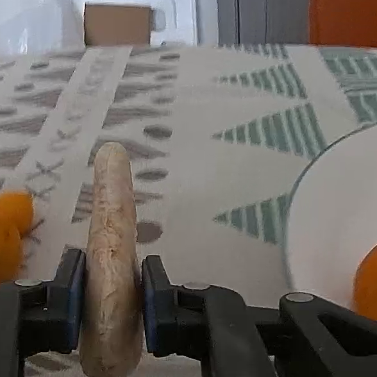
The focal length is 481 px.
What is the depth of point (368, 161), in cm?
21.3
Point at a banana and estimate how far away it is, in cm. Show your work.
Position in the image: (112, 257)
Edges: (86, 259), (139, 264)
Span in pixels = √((139 - 86)² + (264 - 259)²) = 53 px
True span ≈ 1.4 cm
Distance from the camera = focal length · true span / span in pixels = 481 · 1.4 / 53 = 12.7 cm
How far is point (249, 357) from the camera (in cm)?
6.8
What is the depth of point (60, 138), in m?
0.326
